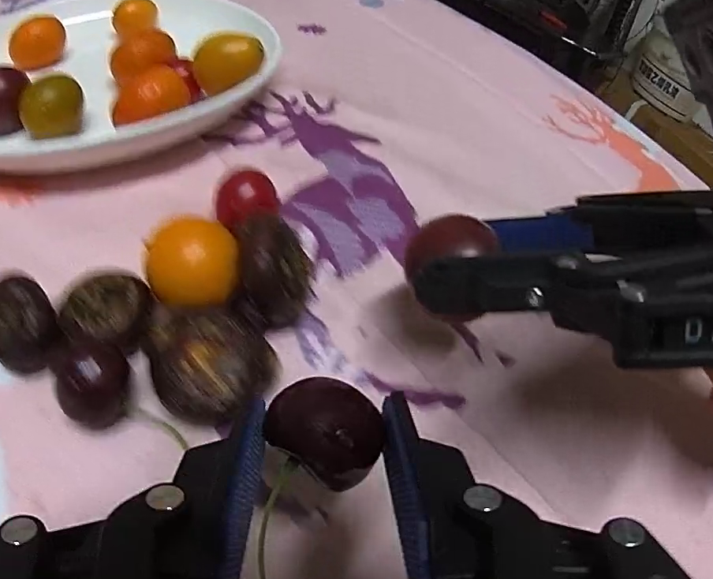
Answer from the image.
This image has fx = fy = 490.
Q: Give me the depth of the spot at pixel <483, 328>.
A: 21.5 centimeters
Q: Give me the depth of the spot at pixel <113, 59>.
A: 24.6 centimeters
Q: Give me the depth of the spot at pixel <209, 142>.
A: 25.5 centimeters
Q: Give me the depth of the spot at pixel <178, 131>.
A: 21.6 centimeters
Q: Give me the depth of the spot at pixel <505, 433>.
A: 18.2 centimeters
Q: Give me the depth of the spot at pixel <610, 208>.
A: 17.1 centimeters
